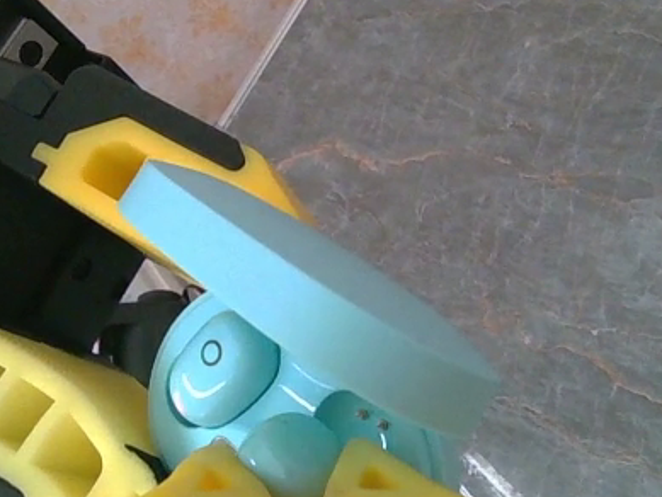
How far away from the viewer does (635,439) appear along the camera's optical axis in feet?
1.155

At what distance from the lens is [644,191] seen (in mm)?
383

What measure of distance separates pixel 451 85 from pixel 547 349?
8.15 inches

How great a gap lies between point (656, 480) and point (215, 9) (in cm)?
57.3

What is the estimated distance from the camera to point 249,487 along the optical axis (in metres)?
0.080

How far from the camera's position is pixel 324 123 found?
22.45 inches

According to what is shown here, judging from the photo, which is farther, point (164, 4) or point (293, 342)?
point (164, 4)

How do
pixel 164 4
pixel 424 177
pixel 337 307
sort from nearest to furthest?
pixel 337 307 < pixel 424 177 < pixel 164 4

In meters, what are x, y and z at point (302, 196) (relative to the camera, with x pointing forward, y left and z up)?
(0.564, 0.025, 0.044)

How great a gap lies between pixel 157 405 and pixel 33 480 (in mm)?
23

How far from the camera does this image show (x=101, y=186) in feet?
0.408

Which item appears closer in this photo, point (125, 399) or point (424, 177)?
point (125, 399)

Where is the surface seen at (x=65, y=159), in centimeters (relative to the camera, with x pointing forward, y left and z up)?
(12.2, 5.0, 1.7)

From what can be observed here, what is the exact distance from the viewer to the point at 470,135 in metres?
0.469

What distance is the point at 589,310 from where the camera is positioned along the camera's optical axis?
0.384 metres

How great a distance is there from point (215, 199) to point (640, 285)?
0.339 metres

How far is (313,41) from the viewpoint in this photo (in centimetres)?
61.0

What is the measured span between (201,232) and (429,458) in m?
0.047

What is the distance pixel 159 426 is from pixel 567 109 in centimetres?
38.0

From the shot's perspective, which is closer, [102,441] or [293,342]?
[293,342]

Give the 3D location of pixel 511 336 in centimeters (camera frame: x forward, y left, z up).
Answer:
(41.0, -10.9, -5.3)

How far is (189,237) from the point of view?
8.2 centimetres

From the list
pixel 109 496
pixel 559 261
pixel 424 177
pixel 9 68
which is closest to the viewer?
pixel 109 496
